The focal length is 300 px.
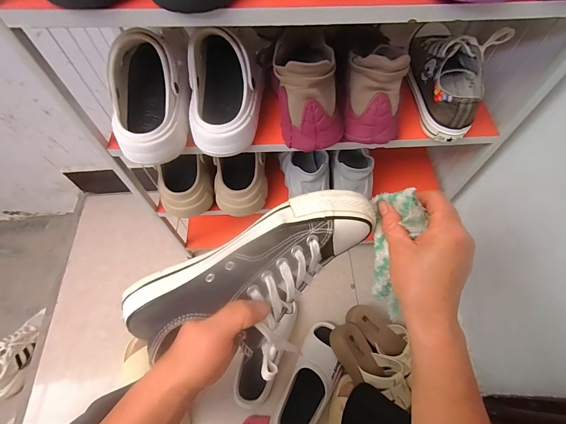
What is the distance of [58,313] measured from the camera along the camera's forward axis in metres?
0.794

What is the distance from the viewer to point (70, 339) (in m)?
0.766

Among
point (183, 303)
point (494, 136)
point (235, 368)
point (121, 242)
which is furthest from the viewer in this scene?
point (121, 242)

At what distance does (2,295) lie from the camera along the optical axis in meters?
0.949

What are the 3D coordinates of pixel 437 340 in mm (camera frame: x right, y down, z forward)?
(125, 104, 237)

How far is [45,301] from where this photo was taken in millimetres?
951

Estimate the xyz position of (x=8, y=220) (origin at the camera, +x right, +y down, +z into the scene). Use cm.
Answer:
(-97.5, 3.3, 109.2)

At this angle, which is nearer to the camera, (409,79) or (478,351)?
(409,79)

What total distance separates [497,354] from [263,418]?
19.88 inches

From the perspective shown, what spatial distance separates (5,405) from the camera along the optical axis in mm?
826

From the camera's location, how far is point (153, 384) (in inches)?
9.17

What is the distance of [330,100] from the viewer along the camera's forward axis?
40.9 centimetres

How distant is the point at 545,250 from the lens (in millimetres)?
463

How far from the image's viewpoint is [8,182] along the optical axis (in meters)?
0.953

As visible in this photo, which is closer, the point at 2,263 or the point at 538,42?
the point at 538,42

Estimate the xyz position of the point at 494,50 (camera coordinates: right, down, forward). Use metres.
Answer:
(0.344, -0.261, 0.490)

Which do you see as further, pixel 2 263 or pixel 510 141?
pixel 2 263

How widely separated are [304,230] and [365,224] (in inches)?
2.51

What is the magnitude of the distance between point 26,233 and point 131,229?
469 mm

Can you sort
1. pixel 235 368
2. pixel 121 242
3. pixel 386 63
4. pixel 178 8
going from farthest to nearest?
1. pixel 121 242
2. pixel 235 368
3. pixel 386 63
4. pixel 178 8

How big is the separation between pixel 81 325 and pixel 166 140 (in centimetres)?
65.7

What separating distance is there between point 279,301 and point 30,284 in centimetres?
108.5

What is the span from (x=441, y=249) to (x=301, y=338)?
1.967 ft
